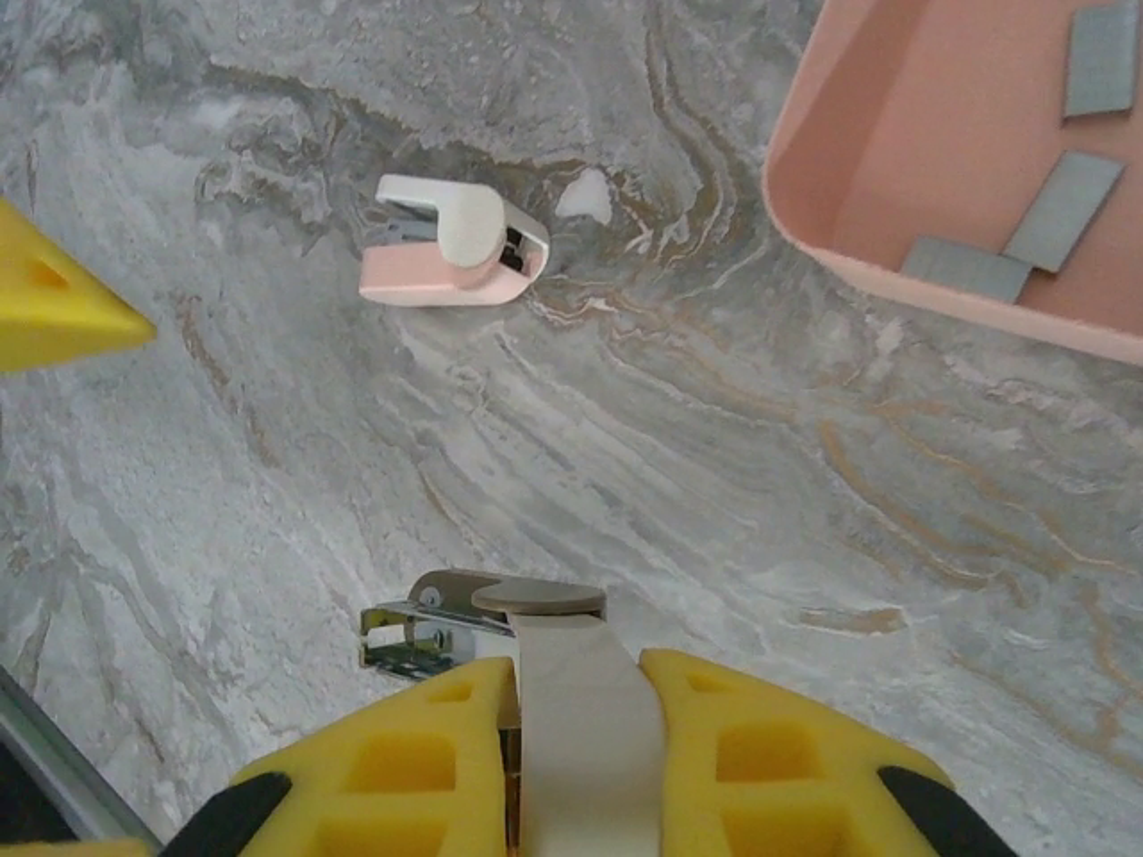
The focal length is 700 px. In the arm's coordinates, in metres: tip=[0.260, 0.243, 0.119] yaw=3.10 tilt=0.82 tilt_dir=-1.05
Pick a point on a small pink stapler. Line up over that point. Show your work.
Small pink stapler: pixel (467, 249)
Going straight down, the gripper lands at: (581, 693)
Error right in the image ≈ -0.076 m
Error up in the image ≈ 0.116 m
Image right, in the arm's axes = (cos(yaw), sin(yaw)) = (cos(3.10), sin(3.10)) = (-0.999, 0.042)
Image up, in the arm's axes = (-sin(yaw), cos(yaw)) = (-0.042, -0.999)
Move = error right × image right + error up × image up = -0.076 × (-0.999, 0.042) + 0.116 × (-0.042, -0.999) = (0.071, -0.119) m
Target = tip + move = (0.260, 0.243) + (0.071, -0.119) = (0.331, 0.124) m
Length of the move = √(0.071² + (-0.119)²) = 0.139 m
Lined up before the move (within 0.02 m)? 0.139 ≥ 0.02, so no
